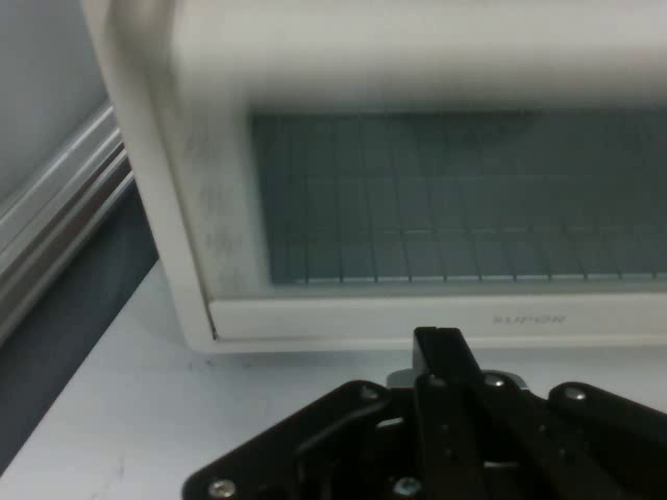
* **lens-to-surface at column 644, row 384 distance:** 40.7cm
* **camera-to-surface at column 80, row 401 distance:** 40.9cm
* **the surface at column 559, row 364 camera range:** 41.9cm
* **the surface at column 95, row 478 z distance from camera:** 37.3cm
